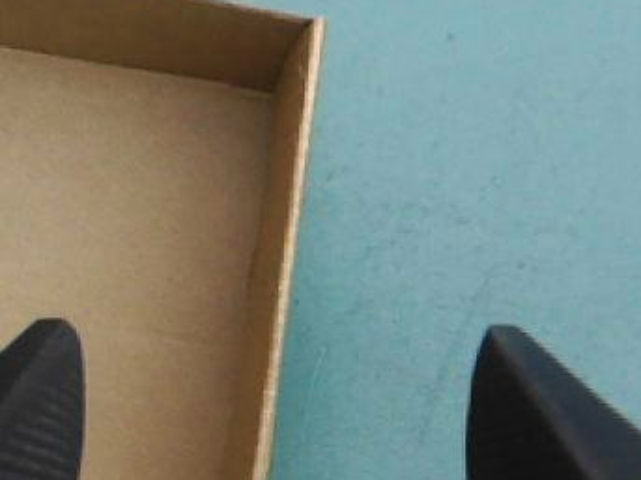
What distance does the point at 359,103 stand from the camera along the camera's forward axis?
33.5cm

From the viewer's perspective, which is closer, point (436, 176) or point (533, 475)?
point (533, 475)

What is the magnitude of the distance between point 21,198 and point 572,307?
19.7cm

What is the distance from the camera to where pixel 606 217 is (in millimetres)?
341

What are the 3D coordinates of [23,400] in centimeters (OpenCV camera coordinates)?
(-3.1, 1.6, 9.6)

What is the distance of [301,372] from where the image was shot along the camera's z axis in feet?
1.064

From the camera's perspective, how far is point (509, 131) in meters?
0.340

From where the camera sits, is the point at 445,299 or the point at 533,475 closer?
the point at 533,475

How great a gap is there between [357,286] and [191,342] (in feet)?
0.200

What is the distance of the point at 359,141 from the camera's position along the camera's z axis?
33.4 centimetres

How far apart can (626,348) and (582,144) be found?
0.240ft

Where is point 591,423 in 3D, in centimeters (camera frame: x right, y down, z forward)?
(2.7, 1.8, 9.8)

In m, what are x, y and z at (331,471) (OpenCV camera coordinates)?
(0.003, 0.077, 0.322)

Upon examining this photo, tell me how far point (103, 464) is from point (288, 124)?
5.11 inches

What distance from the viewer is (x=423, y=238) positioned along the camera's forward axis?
1.092 feet

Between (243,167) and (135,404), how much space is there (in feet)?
0.293

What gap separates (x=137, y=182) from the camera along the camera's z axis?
1.062 ft

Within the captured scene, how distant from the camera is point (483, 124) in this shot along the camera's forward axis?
33.9cm

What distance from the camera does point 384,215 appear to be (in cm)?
33.2

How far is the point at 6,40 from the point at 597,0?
0.716 feet
